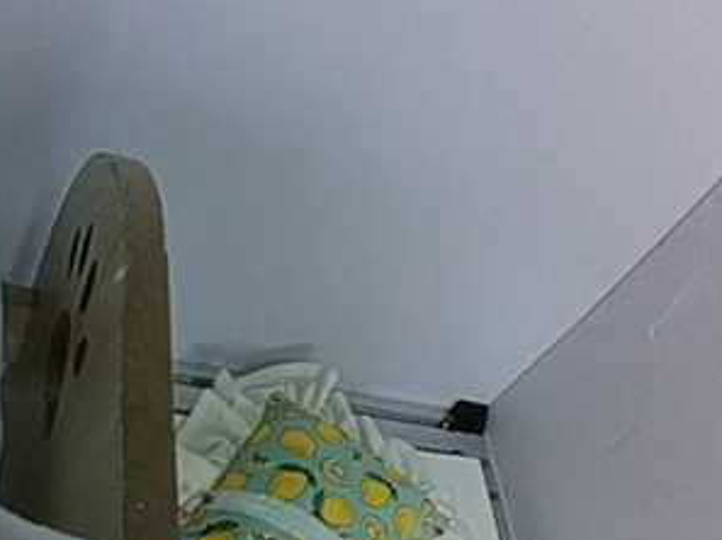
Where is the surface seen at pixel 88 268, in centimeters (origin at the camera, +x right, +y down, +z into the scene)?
(-8.3, -0.1, 24.6)

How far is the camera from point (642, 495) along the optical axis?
1.694 feet

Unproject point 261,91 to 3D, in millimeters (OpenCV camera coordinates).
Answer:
(-48, -90, 410)

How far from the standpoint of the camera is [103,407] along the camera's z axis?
191 millimetres

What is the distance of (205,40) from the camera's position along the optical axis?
1.253 ft

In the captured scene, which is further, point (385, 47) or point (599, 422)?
point (599, 422)

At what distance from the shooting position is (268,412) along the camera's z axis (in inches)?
19.72

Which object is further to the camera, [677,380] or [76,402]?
[677,380]

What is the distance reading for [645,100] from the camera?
46.0cm

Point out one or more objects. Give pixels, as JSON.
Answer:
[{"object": "end board", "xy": [93, 441]}]

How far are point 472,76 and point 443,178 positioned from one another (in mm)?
70

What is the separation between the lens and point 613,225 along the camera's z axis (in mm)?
535

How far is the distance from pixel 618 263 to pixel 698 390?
0.108 metres

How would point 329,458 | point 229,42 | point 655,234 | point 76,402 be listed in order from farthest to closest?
point 655,234 > point 329,458 > point 229,42 > point 76,402

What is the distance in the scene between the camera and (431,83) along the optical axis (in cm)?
42.7

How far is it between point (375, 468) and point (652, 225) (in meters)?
0.245

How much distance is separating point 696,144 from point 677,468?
0.659ft

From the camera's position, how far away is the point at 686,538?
18.75 inches
